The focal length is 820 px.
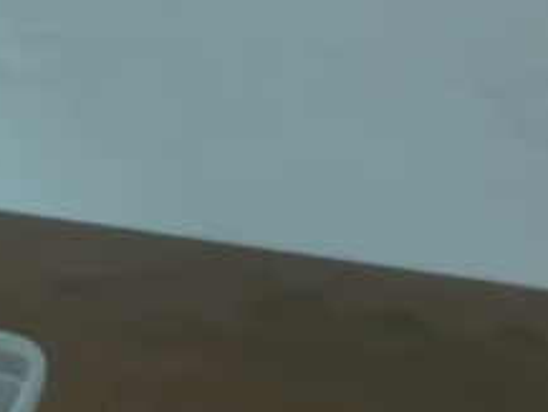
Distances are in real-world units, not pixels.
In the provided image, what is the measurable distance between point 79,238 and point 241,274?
0.400 ft

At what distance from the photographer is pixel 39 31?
55.6cm

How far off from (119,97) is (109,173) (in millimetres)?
58

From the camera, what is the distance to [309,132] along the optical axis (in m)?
0.58

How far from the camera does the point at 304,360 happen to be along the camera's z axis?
49.7 centimetres

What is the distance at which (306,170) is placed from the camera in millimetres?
588

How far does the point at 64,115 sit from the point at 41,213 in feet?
0.27

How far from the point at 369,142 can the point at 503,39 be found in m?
0.10

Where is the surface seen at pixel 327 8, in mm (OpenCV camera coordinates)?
(31, -127, 548)

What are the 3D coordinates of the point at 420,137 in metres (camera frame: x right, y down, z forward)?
(0.094, -0.045, 0.577)

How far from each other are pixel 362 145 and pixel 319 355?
154 millimetres

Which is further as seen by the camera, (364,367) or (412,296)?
(412,296)

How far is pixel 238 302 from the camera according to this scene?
546 millimetres

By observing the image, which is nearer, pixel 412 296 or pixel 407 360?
pixel 407 360

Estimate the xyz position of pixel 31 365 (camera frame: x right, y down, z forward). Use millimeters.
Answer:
(-86, 57, 281)

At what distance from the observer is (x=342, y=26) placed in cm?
55.2

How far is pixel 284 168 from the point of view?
58.8cm

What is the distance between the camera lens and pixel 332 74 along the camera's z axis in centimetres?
56.3

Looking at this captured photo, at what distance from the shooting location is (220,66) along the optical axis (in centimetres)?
56.2

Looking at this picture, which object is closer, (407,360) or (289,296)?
(407,360)

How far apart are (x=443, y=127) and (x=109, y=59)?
0.749 feet
